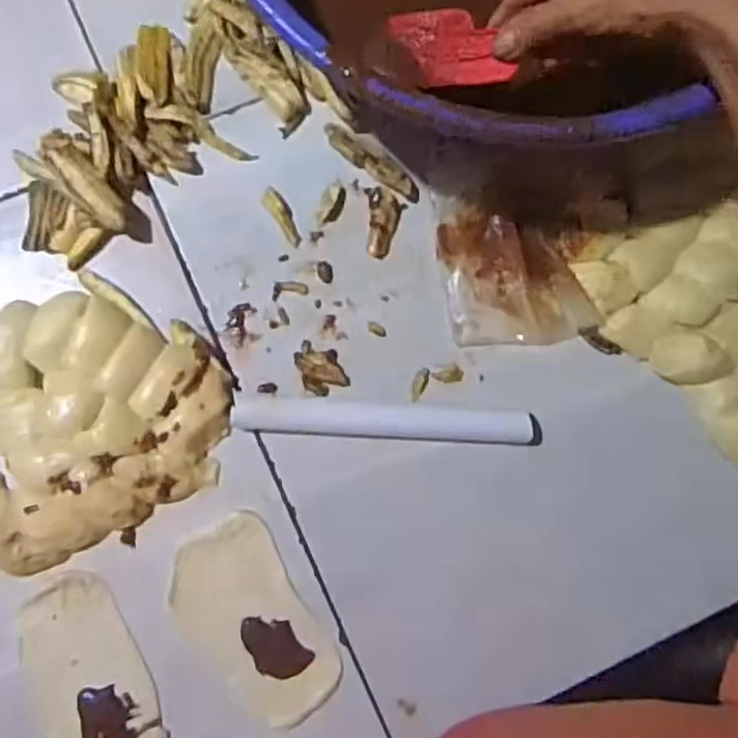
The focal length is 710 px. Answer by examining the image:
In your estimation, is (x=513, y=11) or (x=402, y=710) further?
(x=402, y=710)

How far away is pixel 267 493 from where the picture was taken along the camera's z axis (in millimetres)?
516

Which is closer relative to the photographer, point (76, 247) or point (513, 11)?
point (513, 11)

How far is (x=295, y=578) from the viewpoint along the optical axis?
1.680 ft

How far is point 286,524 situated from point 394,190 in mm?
262

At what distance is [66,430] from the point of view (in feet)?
1.605

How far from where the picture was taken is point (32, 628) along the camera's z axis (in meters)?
0.492

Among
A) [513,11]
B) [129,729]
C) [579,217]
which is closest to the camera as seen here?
[513,11]

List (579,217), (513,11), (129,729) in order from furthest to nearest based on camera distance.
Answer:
1. (579,217)
2. (129,729)
3. (513,11)

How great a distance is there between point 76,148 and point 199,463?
24.1cm

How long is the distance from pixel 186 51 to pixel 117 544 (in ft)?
1.213

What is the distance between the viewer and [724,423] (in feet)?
1.740

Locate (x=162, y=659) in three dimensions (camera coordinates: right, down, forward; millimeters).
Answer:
(-145, 204, 495)

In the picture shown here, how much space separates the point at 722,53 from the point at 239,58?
0.333m

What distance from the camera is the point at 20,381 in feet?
1.622

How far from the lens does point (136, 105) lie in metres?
0.514

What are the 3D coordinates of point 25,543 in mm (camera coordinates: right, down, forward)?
(-234, 119, 481)

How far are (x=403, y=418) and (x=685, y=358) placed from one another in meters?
0.212

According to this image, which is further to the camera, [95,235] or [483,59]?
[95,235]

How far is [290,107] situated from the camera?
0.534 metres

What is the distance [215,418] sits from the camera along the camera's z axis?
0.501m

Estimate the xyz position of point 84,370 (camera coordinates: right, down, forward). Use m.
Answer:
(-0.198, 0.001, 0.492)

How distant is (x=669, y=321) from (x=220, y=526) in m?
0.361
